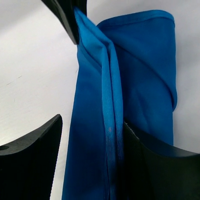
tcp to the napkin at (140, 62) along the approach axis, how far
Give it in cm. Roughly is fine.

The napkin at (140, 62) is 5cm ahead.

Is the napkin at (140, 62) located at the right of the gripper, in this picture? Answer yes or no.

yes

